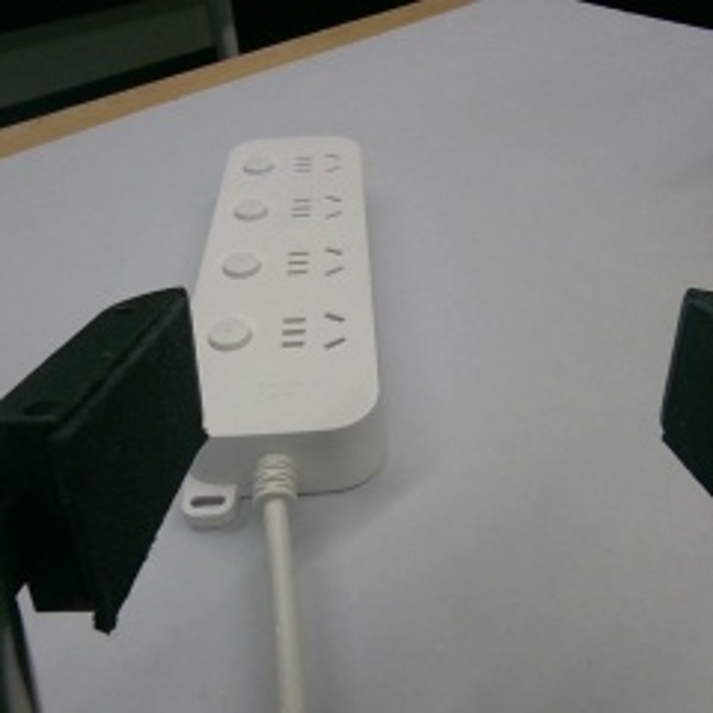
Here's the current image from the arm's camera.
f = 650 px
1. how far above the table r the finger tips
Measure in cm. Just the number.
11.0
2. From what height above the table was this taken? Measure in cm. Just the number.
18.0
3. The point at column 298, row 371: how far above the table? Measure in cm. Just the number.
2.9
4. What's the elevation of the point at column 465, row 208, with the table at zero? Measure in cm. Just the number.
0.0
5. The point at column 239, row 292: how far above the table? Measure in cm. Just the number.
2.9
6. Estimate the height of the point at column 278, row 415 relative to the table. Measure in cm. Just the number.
2.9
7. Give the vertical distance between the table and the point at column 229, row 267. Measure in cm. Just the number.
3.1
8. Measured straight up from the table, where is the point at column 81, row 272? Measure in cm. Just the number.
0.0
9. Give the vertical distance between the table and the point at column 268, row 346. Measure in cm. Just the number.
2.9
